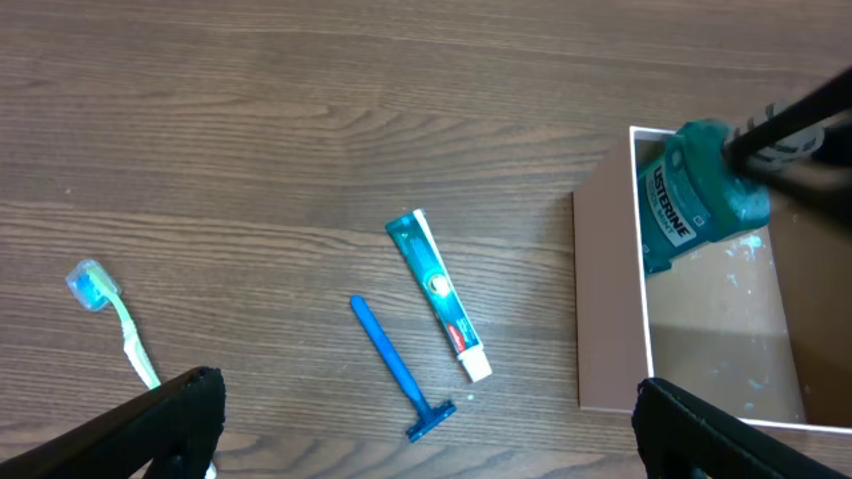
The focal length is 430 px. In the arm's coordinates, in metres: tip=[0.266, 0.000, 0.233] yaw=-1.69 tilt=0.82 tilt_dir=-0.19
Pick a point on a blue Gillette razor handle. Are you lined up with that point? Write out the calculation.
Blue Gillette razor handle: pixel (435, 414)
Where the gripper would land if lowered straight down: (398, 399)
Offset right in the image ≈ 0.026 m
Offset up in the image ≈ -0.010 m
Image right, in the arm's axes = (cos(yaw), sin(yaw)) = (cos(-1.69), sin(-1.69)) = (-0.119, -0.993)
Image up, in the arm's axes = (-sin(yaw), cos(yaw)) = (0.993, -0.119)
Move = offset right × image right + offset up × image up = 0.026 × (-0.119, -0.993) + (-0.010) × (0.993, -0.119) = (-0.013, -0.025) m
Goal = tip + move = (0.266, 0.000) + (-0.013, -0.025) = (0.253, -0.025) m
Length of the move = √((-0.013)² + (-0.025)²) = 0.028 m
Lined up (within 0.02 m)? 0.028 ≥ 0.02, so no
